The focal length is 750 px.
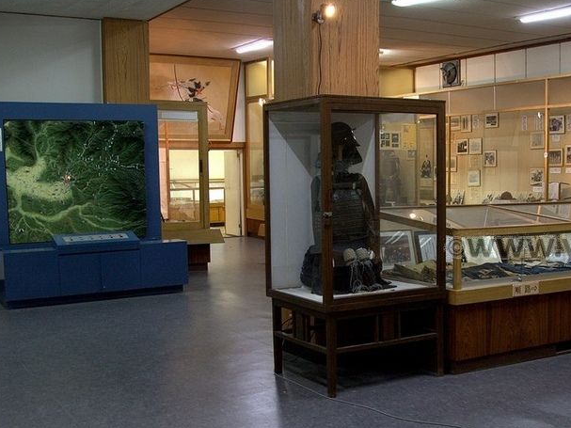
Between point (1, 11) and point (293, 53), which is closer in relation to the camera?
point (293, 53)

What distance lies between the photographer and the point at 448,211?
5868 millimetres

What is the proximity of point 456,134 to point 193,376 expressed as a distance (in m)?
9.55

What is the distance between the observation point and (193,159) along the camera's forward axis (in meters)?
10.9

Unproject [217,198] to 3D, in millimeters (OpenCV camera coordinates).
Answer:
(-1419, -335, 16225)

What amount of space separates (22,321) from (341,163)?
166 inches

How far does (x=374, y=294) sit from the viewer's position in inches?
197

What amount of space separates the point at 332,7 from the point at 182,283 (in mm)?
4838

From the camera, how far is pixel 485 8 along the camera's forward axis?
9.72 meters

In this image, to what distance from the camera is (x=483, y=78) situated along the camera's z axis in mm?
13298

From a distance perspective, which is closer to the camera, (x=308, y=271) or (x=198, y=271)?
(x=308, y=271)

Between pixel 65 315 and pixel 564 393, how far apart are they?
5272mm

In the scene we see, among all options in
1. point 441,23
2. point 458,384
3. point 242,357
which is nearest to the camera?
point 458,384

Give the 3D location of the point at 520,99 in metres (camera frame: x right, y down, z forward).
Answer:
(3.98, -1.95, 12.48)

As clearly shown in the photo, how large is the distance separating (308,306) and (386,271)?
86 centimetres

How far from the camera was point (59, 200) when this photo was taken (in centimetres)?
918

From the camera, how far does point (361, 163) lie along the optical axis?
5555 mm

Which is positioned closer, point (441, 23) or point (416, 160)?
point (416, 160)

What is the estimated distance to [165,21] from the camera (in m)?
10.9

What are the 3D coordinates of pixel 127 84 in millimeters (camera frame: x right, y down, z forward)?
(-2032, -1681, 10096)

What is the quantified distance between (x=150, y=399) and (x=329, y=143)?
6.73ft

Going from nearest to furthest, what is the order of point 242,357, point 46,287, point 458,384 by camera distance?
point 458,384, point 242,357, point 46,287

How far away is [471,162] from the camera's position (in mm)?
13582
